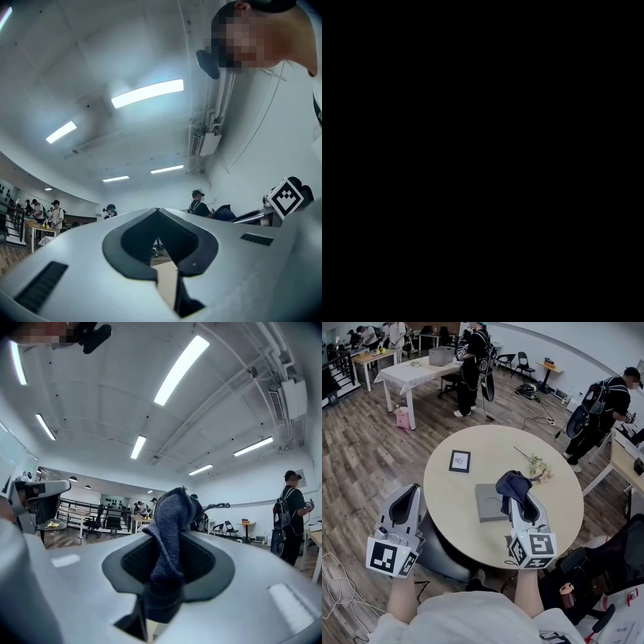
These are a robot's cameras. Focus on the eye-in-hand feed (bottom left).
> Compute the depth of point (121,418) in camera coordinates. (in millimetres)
About 2478 mm from the camera.
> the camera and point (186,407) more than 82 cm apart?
Yes.
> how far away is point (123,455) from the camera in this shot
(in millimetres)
It's 4206 mm away.
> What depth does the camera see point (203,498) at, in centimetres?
Around 487.9 cm.
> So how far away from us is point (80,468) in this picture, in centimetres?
It's roughly 331.0 cm from the lens.
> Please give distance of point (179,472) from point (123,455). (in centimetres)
Just about 316.5 cm.
